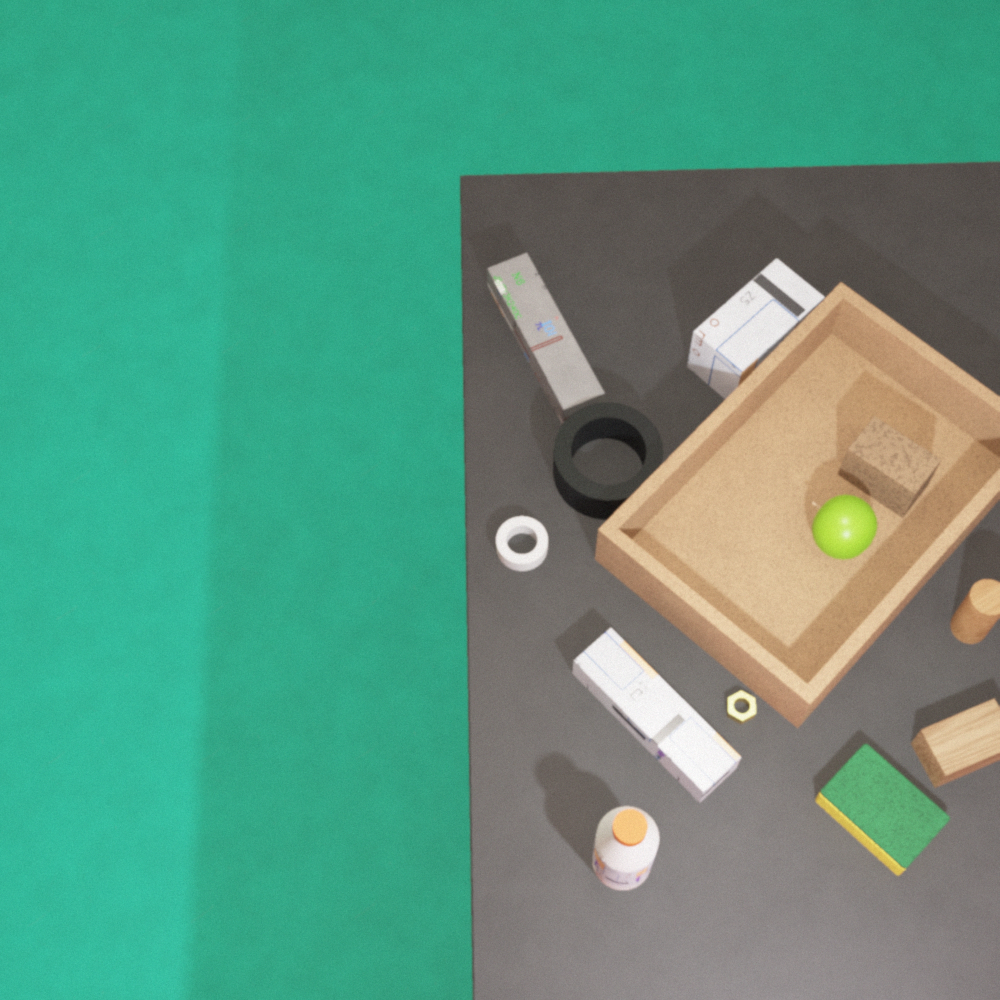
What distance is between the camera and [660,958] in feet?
4.911

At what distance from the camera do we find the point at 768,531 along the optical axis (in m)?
1.670

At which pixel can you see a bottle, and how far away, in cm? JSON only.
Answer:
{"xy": [625, 848], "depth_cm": 142.4}

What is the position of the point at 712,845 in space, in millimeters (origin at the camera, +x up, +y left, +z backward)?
(-323, -198, -1540)

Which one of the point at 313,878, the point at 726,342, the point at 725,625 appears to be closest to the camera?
the point at 725,625

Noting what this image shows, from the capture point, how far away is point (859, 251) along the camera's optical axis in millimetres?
1813

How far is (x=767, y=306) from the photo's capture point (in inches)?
66.84

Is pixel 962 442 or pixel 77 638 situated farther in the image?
pixel 77 638

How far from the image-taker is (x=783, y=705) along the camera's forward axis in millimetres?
1570

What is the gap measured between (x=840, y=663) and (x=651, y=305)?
0.468 meters

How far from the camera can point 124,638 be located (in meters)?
2.329

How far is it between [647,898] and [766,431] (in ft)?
1.645

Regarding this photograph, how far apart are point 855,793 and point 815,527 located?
265 millimetres

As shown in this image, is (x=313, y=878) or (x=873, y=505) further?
(x=313, y=878)

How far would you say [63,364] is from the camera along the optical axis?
2.517m

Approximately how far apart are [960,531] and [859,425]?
0.183 metres

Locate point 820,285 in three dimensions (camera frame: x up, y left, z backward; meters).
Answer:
(0.233, -0.349, -1.795)

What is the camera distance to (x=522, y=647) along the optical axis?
1.624m
